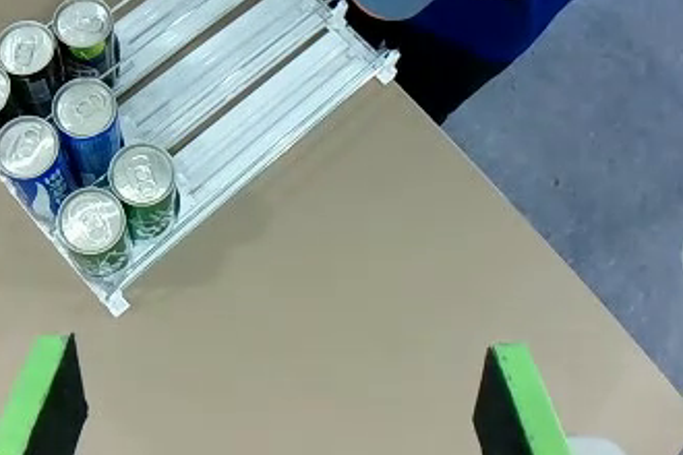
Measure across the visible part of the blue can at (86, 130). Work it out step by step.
Real size ≈ 4.4 cm
Edge pixels: (63, 138), (116, 121)
Size in pixels = √((116 − 63)² + (138 − 121)²) = 56 px
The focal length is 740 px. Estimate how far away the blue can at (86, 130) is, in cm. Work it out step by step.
Distance = focal length × real size / size in pixels = 740 × 4.4 / 56 = 58.1 cm
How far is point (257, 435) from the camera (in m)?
0.64
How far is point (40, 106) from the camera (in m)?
0.65
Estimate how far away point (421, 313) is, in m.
0.69
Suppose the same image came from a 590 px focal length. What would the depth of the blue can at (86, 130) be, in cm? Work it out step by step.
Distance = focal length × real size / size in pixels = 590 × 4.4 / 56 = 46.4 cm
